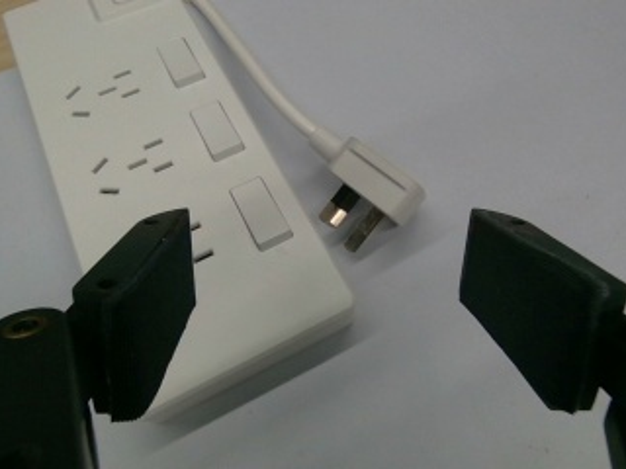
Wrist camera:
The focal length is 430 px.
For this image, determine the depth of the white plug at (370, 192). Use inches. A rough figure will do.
6
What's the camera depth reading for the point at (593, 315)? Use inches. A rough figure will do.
3
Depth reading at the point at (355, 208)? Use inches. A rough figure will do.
8
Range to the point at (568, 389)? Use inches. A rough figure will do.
3
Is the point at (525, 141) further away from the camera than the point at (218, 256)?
Yes
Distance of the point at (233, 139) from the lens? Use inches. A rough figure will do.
7
